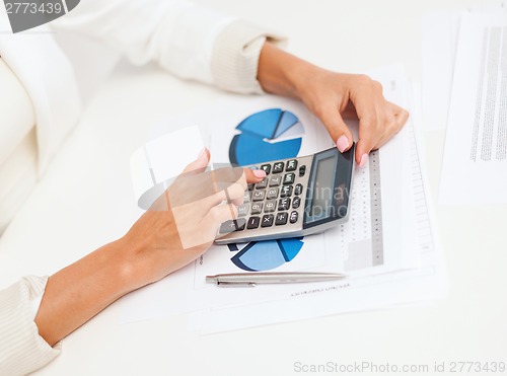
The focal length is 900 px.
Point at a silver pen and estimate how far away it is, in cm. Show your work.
Pixel: (270, 278)
Endpoints: (206, 280), (346, 276)
Span in pixels = √((346 − 206)² + (280 − 276)²) = 140 px
Real span ≈ 13.2 cm
Depth = focal length × real span ÷ span in pixels = 900 × 13.2 ÷ 140 = 84.9 cm
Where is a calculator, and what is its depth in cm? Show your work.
Pixel: (294, 199)
Endpoints: (215, 240), (353, 167)
Span in pixels = √((353 − 215)² + (240 − 167)²) = 156 px
Real span ≈ 15.4 cm
Depth = focal length × real span ÷ span in pixels = 900 × 15.4 ÷ 156 = 88.8 cm
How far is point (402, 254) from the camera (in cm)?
82.4
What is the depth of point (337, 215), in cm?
86.2
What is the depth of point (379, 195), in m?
0.885
